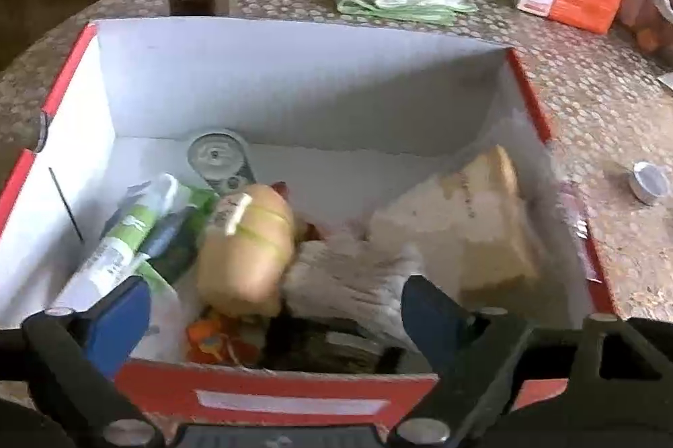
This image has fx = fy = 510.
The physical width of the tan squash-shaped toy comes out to 4.9 centimeters.
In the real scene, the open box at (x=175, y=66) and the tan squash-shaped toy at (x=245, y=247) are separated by 14.2 centimeters, point to point.
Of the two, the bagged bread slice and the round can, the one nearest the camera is the bagged bread slice.
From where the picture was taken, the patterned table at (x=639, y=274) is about 30.9 centimeters away.
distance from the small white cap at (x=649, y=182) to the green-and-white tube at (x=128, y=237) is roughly 42.6 centimeters
